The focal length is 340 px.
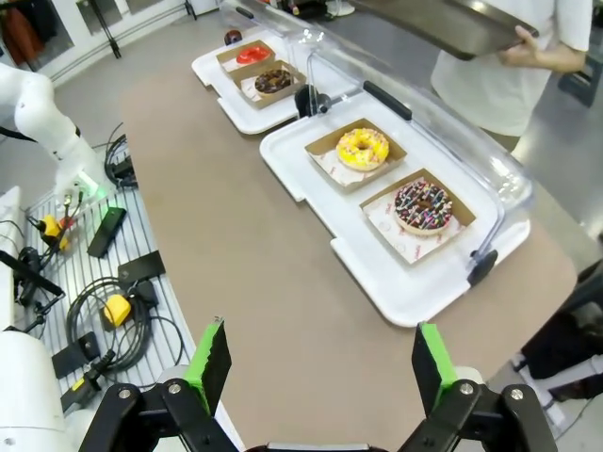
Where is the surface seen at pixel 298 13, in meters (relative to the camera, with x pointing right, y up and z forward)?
(-0.042, 2.091, 2.775)

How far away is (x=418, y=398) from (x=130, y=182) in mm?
884

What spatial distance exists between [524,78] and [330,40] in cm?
50.2

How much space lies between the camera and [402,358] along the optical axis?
436 millimetres

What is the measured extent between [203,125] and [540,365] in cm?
135.1

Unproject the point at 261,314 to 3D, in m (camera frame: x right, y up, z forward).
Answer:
(-0.061, -0.119, 0.499)

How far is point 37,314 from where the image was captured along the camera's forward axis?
0.634m

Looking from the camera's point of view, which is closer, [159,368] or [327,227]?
[327,227]

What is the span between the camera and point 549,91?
6.419ft

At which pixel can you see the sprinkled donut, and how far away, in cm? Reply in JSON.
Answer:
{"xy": [424, 205], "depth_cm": 52.1}

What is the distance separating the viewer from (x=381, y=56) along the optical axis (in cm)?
232.0

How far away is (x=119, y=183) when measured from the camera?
2.906 feet

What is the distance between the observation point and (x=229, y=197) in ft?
2.058

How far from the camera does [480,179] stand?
35.0 centimetres

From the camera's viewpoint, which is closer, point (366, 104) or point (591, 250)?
point (366, 104)

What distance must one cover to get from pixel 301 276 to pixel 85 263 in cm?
62.8

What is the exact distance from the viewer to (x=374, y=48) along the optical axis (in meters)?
2.419
